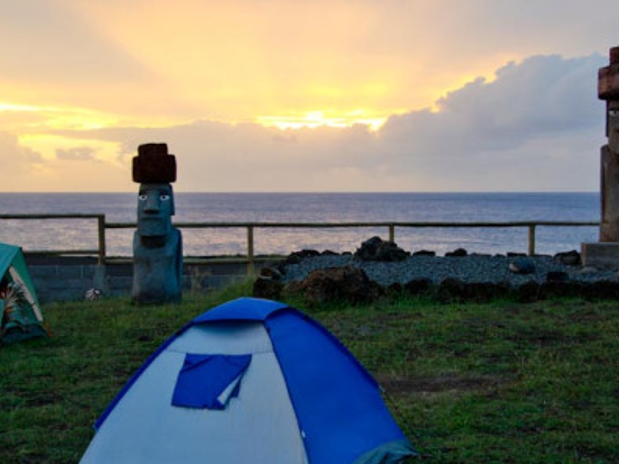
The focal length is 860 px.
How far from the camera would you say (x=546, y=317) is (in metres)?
11.2

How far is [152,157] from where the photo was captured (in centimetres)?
1308

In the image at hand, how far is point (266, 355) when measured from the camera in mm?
5329

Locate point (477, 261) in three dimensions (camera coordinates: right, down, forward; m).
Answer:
(2.84, 0.50, 14.88)

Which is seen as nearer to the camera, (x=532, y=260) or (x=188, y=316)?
(x=188, y=316)

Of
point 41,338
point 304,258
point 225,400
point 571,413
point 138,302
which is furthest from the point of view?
point 304,258

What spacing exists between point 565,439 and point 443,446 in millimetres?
901

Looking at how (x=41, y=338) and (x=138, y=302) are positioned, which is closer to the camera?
(x=41, y=338)

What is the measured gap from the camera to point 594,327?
1050 centimetres

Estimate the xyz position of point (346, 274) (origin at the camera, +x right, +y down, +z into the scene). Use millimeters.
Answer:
(518, 601, 12367)

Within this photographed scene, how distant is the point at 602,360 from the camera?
899 cm

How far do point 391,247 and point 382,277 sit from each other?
2.04 m

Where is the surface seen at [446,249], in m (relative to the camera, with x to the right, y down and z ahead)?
(7.54, 0.95, 48.41)

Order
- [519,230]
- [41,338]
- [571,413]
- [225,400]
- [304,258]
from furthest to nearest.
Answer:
[519,230], [304,258], [41,338], [571,413], [225,400]

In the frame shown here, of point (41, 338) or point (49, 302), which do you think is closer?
point (41, 338)

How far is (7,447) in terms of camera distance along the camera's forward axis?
6.30 meters

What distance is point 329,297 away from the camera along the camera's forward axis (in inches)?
480

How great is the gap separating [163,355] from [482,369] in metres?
4.12

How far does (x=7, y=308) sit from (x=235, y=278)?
275 inches

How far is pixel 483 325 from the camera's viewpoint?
10.7m

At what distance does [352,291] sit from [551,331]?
2909 mm

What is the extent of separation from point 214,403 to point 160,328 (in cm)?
616

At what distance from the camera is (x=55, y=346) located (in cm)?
1024
